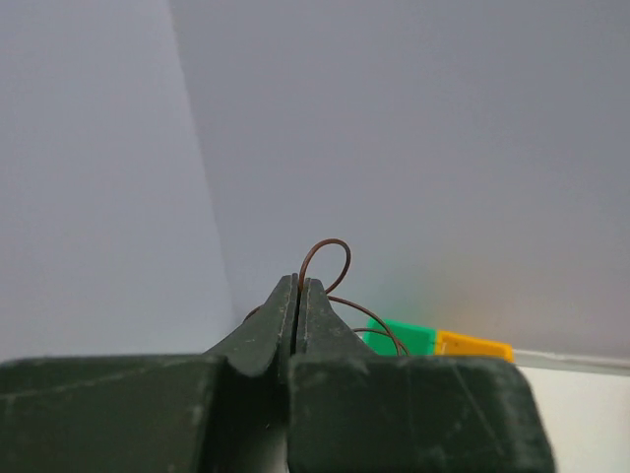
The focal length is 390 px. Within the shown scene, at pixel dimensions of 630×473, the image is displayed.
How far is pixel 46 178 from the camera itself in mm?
347

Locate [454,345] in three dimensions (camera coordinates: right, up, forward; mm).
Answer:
(232, -176, 653)

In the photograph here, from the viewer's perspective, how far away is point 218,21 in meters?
0.516

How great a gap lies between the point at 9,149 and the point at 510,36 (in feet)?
1.805

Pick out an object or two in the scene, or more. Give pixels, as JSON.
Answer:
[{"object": "dark brown cable", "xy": [333, 240]}]

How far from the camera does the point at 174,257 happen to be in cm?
56.7

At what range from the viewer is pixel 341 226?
658 millimetres

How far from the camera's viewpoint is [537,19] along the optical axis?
1.516 feet

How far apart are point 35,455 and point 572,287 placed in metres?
0.759

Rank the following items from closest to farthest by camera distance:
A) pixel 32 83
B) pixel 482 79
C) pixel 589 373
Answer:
pixel 32 83
pixel 482 79
pixel 589 373

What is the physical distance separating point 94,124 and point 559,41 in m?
0.552

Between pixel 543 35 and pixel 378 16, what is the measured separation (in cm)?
20.5

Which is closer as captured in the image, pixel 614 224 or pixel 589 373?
pixel 614 224

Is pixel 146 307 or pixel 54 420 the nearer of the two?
pixel 54 420

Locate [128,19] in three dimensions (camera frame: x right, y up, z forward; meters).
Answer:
(-0.219, 0.257, 0.440)

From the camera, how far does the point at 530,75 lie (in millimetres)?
494

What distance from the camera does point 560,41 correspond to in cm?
47.0

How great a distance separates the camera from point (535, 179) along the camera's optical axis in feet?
1.843
